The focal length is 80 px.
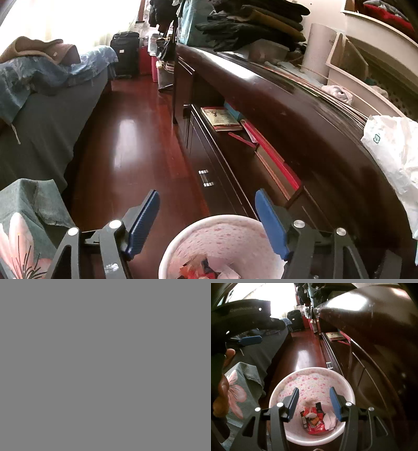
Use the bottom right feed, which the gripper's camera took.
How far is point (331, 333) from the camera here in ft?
2.07

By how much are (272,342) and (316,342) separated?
815mm

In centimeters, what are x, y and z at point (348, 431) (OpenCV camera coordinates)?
(2.4, 4.6, 4.0)

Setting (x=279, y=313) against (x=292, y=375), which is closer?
(x=292, y=375)

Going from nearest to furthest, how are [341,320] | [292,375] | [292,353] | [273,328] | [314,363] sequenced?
[273,328] → [341,320] → [292,375] → [314,363] → [292,353]

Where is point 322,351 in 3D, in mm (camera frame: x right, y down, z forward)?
(123, -272, 1204)

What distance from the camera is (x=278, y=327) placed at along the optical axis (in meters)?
0.10

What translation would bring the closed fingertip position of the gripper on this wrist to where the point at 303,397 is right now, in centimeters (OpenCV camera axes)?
(-5.0, 8.5, 19.5)

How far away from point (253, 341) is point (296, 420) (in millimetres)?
321

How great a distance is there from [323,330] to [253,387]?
28.46 inches

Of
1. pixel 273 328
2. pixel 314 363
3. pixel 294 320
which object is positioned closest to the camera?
pixel 273 328

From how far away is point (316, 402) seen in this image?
37.7 centimetres

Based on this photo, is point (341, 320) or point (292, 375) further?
point (292, 375)

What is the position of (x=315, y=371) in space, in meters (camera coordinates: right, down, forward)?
(0.002, 0.010, 0.256)

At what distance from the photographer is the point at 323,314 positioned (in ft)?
1.12

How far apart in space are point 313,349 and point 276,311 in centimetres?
231.8

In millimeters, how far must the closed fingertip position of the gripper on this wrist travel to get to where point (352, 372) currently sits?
109

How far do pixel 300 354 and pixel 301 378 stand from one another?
1027mm

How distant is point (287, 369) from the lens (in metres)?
1.03

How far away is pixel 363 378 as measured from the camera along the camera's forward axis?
125 millimetres

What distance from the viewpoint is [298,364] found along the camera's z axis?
106.5 cm

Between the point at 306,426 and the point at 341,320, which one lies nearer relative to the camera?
the point at 341,320

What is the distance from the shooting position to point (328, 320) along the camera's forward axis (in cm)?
29.6

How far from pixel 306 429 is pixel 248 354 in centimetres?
70.1

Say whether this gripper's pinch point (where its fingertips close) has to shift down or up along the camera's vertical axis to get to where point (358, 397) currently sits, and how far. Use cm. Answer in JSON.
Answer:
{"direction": "down", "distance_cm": 3.0}

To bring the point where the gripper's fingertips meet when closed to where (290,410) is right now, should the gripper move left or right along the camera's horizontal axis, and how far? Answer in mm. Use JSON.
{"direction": "left", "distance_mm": 26}
